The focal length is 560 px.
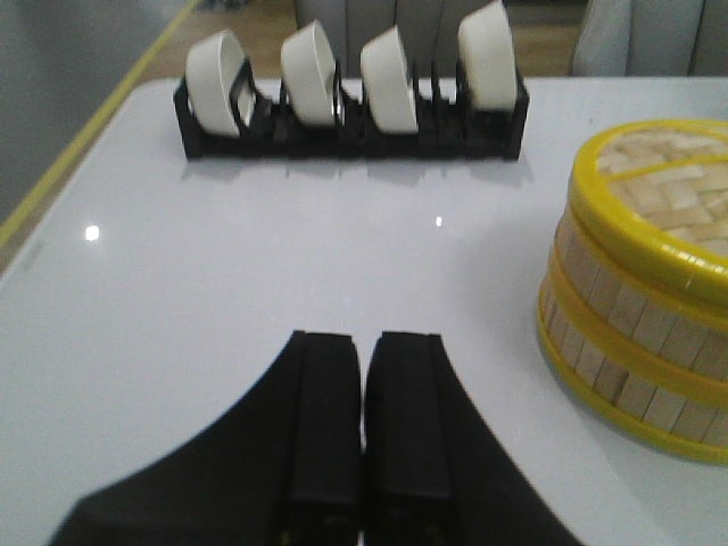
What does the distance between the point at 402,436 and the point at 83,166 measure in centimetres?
68.7

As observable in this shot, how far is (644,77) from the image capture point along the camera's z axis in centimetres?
85.4

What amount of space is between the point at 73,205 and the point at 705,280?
1.924 feet

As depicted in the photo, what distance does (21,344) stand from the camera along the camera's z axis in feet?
1.491

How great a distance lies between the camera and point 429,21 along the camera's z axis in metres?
1.320

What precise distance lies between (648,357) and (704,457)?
0.085 m

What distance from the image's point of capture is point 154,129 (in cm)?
73.6

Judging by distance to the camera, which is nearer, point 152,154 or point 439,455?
point 439,455

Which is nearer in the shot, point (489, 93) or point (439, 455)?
point (439, 455)

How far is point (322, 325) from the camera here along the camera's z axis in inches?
18.42

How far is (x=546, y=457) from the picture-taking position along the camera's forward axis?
0.375m

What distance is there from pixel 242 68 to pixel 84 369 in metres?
0.415

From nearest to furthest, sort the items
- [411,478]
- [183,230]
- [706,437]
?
[411,478], [706,437], [183,230]

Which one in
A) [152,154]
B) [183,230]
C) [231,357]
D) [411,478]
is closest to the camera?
[411,478]

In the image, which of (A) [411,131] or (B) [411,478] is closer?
(B) [411,478]

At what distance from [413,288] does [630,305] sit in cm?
19.8

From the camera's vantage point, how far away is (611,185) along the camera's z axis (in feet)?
1.197

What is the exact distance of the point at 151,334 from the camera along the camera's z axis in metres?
0.461

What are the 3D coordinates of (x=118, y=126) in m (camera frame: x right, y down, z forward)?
(-0.324, -0.159, 0.739)

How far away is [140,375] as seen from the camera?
42.9 centimetres

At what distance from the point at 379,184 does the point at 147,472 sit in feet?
1.887

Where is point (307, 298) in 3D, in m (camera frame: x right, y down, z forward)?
(-0.051, 0.045, 0.493)

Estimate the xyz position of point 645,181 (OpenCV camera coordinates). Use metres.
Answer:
(0.180, -0.042, 0.360)
